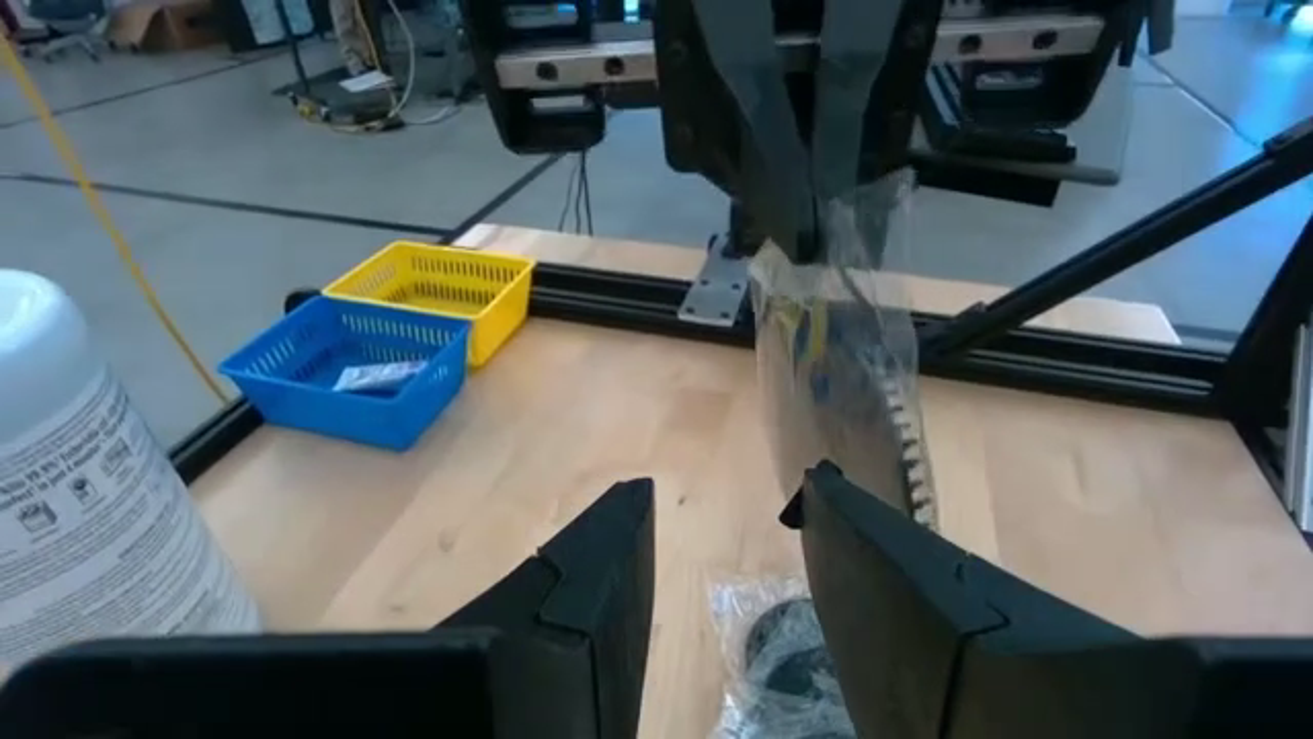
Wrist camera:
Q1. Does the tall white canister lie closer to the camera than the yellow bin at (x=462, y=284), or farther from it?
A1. Closer.

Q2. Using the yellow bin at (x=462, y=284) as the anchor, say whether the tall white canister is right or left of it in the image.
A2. Left.

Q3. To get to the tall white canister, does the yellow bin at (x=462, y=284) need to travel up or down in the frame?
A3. Down.

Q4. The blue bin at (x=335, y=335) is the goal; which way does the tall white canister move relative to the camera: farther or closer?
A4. Farther.

